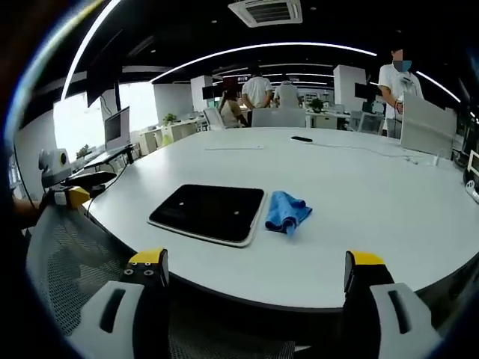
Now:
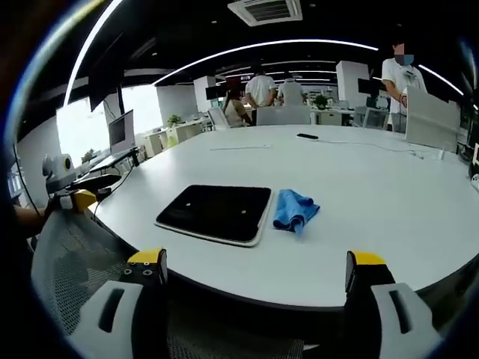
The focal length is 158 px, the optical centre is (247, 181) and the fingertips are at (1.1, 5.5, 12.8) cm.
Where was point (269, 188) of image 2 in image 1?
[262, 190]
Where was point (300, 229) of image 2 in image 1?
[292, 230]
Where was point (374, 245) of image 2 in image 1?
[369, 247]
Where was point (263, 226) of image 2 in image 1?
[255, 227]
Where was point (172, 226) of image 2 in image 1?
[165, 225]
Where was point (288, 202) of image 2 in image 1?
[281, 204]
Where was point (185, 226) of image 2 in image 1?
[178, 226]
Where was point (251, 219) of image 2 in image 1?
[243, 220]
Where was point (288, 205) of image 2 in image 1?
[281, 207]
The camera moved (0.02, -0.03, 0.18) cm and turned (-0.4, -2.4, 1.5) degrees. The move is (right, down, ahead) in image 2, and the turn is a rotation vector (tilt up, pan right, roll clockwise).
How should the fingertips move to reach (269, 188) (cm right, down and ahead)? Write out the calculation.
In image 1: (262, 190)
Lens distortion: small
With the camera's turn undone = (262, 190) rotated by (0.4, 2.4, -1.5) degrees = (269, 188)
Disparity in x = 269 - 269 = 0 px, too small to triangulate
Depth by eye ≈ 34.0 cm
Right of the camera ≈ 4.6 cm
Down from the camera ≈ 1.6 cm
Offset = (right, down, depth) - fingertips = (4.6, 1.6, 34.0) - (1.1, 5.5, 12.8) = (3.5, -3.9, 21.2) cm
Between the fingers? no
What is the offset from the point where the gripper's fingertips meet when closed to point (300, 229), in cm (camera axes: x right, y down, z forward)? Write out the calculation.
In image 1: (292, 230)
Lens distortion: small
With the camera's turn undone = (292, 230) rotated by (0.4, 2.4, -1.5) degrees = (300, 228)
Disparity in y = 228 - 229 = -1 px, too small to triangulate
Depth by eye ≈ 20.7 cm
Right of the camera ≈ 7.4 cm
Down from the camera ≈ 6.7 cm
Offset = (right, down, depth) - fingertips = (7.4, 6.7, 20.7) - (1.1, 5.5, 12.8) = (6.3, 1.2, 7.9) cm
Between the fingers? no
